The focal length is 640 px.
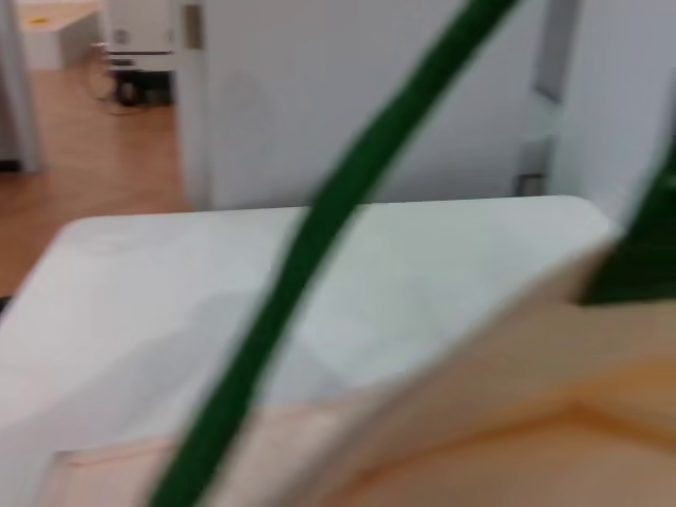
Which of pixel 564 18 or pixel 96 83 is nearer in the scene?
pixel 564 18

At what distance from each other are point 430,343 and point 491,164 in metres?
0.356

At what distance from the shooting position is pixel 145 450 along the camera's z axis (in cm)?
40.0

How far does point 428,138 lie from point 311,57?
0.165 meters

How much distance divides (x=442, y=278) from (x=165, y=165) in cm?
224.4

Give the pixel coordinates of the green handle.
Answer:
[318,242]

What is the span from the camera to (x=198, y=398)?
446 mm

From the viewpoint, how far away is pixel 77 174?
2539mm

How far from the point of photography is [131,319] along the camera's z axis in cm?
53.4

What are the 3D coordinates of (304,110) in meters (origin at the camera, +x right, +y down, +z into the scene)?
(-0.046, -0.164, 0.724)

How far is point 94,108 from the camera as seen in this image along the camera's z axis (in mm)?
3366

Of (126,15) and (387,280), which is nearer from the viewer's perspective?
(387,280)

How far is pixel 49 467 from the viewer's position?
390 millimetres

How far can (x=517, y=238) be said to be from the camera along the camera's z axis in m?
0.664

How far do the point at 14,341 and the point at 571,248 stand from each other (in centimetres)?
51.1

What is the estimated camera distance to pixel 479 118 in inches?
29.82

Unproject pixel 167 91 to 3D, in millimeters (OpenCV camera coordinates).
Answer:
(-913, -841, 3306)

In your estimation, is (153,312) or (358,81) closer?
(153,312)
